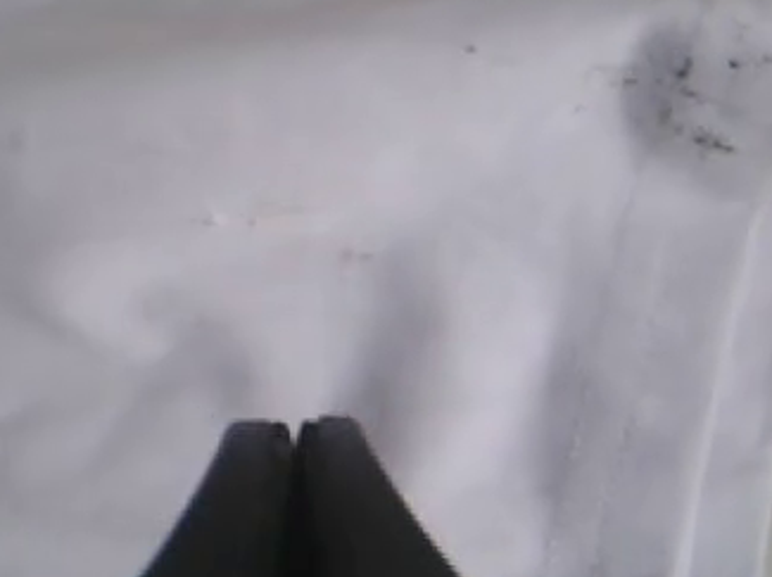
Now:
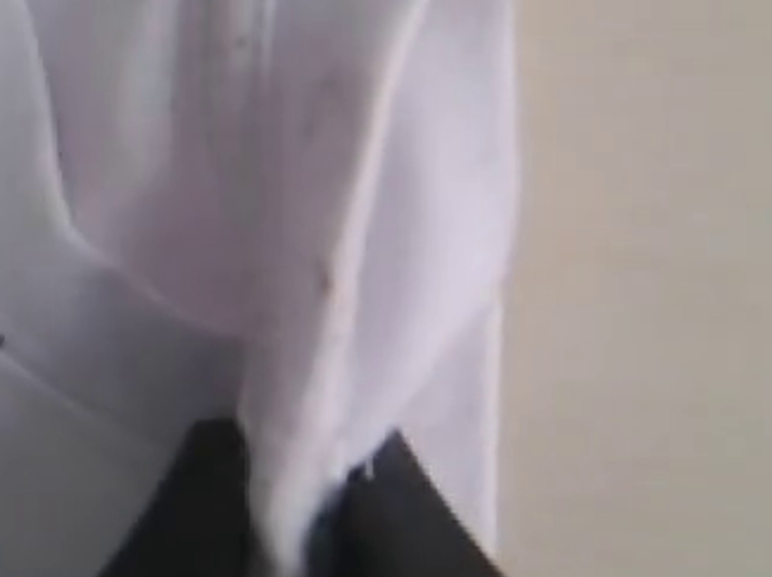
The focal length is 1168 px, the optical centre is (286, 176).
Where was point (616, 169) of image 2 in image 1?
out of view
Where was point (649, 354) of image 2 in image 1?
out of view
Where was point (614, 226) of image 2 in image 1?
out of view
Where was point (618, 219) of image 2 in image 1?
out of view
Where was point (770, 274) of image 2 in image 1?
out of view
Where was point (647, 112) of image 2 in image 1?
out of view
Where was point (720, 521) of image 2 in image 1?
out of view
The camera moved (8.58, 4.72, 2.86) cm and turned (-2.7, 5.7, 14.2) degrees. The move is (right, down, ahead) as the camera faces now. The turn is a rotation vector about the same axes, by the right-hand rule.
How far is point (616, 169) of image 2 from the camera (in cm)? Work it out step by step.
In image 1: out of view, so can't triangulate
Estimated depth ≈ 17.2 cm
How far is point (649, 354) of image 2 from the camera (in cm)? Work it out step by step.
In image 1: out of view, so can't triangulate
Estimated depth ≈ 17.2 cm
